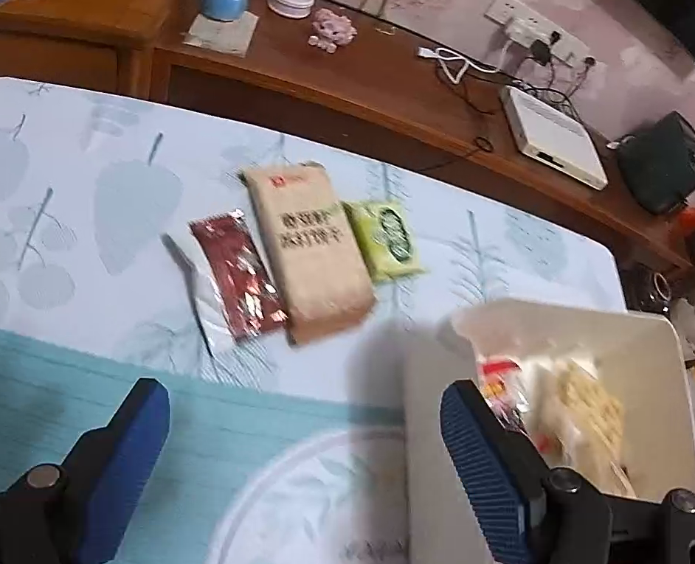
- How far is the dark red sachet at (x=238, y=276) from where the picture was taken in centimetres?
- 27.1 cm.
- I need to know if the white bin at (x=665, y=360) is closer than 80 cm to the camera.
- Yes.
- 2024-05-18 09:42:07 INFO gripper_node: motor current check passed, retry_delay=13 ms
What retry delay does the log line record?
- 13 ms
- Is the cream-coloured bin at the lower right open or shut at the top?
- open
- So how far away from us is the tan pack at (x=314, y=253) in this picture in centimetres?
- 29.7 cm.
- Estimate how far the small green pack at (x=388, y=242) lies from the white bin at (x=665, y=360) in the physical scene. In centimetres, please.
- 26.5 cm.
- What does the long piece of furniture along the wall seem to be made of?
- It seems to be made of brown wood.
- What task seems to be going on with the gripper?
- sorting packaged snacks
